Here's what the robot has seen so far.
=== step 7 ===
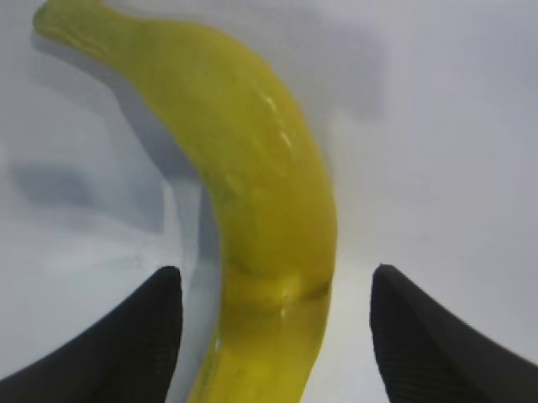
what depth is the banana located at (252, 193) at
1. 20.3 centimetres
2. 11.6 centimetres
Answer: 2
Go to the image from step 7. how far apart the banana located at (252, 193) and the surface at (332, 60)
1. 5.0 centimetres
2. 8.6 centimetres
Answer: 1
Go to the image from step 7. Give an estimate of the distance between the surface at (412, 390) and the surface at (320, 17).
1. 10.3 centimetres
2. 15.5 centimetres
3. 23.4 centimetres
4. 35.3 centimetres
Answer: 1
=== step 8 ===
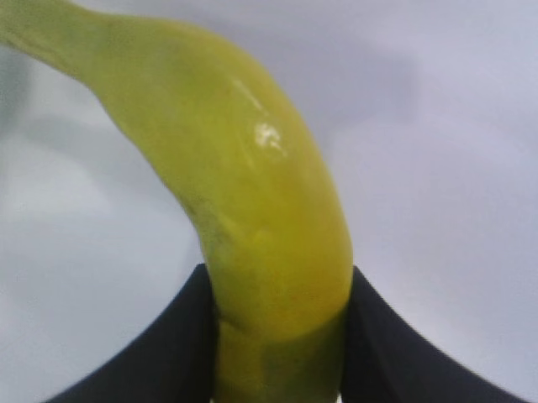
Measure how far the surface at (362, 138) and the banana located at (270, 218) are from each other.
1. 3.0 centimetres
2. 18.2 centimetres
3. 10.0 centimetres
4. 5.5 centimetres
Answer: 3
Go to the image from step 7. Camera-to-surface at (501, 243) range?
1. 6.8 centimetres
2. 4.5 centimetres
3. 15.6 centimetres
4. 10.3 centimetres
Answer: 3
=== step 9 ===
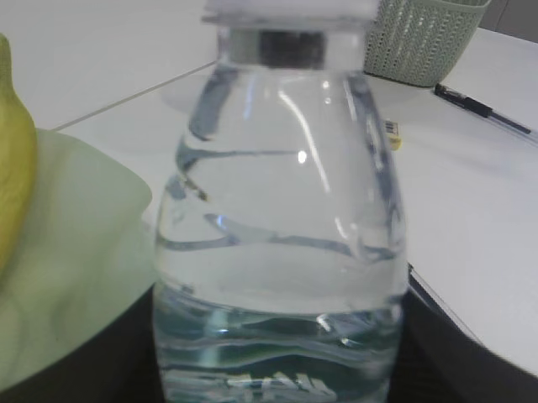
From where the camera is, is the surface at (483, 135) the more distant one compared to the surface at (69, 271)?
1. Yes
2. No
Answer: 1
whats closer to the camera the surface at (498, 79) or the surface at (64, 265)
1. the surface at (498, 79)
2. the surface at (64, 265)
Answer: 2
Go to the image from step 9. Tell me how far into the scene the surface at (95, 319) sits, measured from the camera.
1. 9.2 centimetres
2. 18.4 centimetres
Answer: 2
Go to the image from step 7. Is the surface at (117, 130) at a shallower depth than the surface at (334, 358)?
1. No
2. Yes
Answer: 2
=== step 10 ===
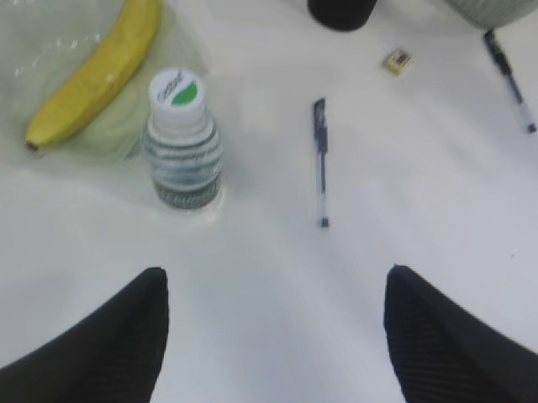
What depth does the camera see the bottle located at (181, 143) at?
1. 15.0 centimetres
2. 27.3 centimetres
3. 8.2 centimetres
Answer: 2
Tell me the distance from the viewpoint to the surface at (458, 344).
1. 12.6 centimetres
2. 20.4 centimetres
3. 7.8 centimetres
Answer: 3
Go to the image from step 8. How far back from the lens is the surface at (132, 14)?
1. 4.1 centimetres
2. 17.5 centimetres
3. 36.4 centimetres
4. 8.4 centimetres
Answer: 2
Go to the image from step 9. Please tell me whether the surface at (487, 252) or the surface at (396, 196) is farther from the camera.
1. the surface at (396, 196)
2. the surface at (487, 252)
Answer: 1
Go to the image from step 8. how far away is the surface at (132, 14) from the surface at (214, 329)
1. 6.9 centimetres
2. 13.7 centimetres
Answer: 2
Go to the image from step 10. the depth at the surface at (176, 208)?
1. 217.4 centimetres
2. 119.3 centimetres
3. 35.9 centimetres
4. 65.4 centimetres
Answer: 3
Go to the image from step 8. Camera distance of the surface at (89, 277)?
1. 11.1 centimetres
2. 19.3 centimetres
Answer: 2
